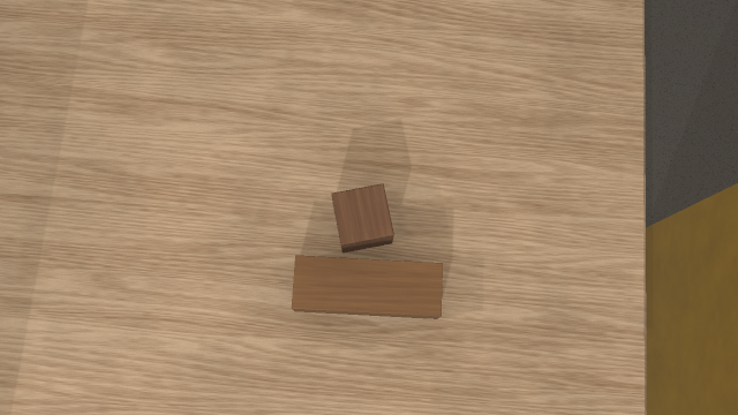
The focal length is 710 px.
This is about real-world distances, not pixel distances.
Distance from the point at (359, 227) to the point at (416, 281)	4.6 cm
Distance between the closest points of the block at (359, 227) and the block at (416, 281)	0.6 cm
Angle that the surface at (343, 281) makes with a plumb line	90°
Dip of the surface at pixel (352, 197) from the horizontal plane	0°
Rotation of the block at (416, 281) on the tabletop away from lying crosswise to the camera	3°
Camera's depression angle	77°
